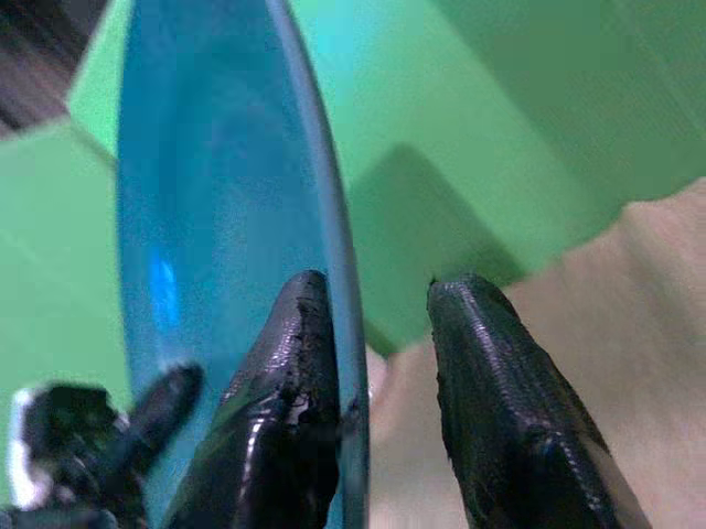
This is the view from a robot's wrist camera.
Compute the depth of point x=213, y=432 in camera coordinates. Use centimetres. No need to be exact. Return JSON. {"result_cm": 6}
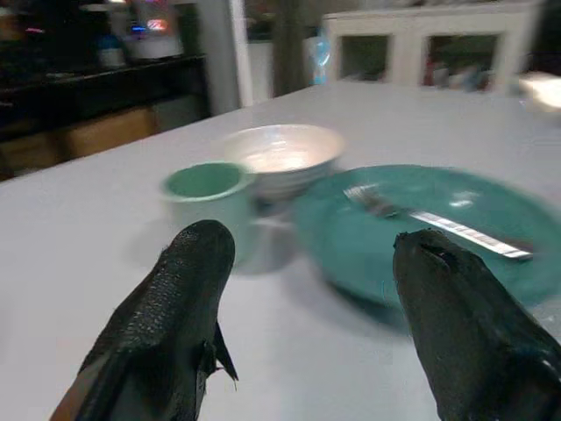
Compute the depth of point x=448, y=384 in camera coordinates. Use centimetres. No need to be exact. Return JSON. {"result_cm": 7}
